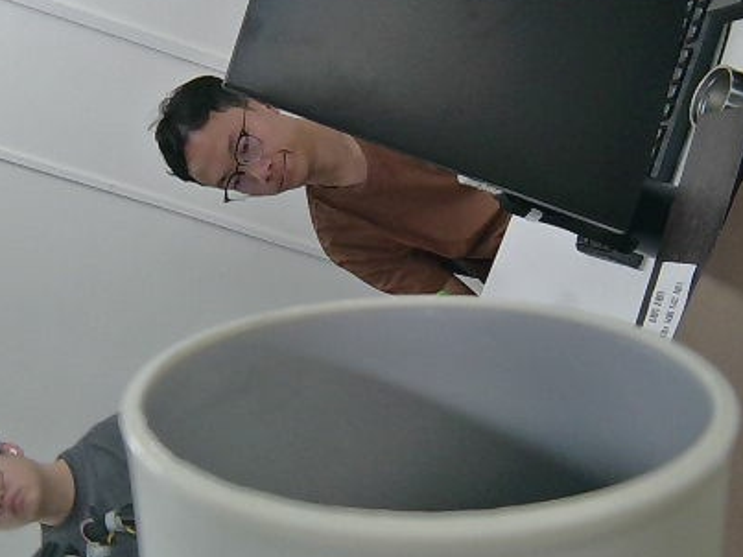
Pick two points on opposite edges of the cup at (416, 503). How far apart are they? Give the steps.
Real size ≈ 7.1 cm
Edge pixels: (135, 503), (723, 503)
Size in pixels = 723 - 135 = 588 px
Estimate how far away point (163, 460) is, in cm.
9.9
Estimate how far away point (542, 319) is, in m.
0.145
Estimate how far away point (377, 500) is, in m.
0.157
